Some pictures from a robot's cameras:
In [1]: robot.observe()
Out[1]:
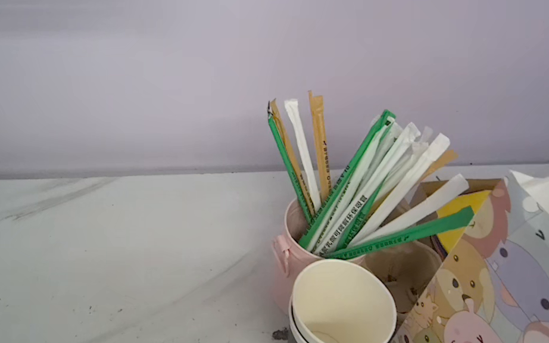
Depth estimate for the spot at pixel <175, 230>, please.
Roughly 21.4 inches.
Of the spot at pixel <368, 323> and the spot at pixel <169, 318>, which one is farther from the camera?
The spot at pixel <169, 318>.
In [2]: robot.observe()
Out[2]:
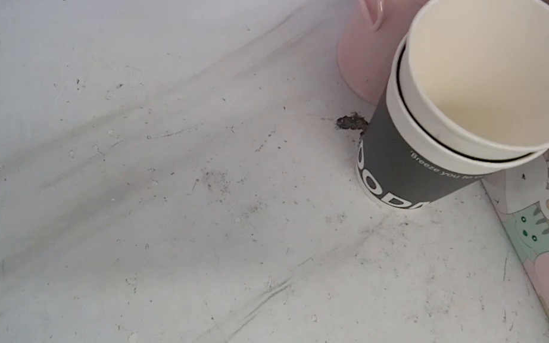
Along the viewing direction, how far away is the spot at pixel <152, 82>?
Roughly 13.0 inches.
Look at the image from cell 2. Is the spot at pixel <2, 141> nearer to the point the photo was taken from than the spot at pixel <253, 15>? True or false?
True.
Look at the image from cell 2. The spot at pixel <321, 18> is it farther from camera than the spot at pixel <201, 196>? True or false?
True.
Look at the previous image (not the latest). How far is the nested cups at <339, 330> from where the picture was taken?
Roughly 15.7 inches.
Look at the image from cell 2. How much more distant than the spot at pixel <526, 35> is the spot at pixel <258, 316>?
Roughly 1.6 inches.
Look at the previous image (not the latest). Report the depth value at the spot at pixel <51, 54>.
Roughly 20.1 inches.
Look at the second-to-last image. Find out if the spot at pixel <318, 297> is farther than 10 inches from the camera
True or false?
True.
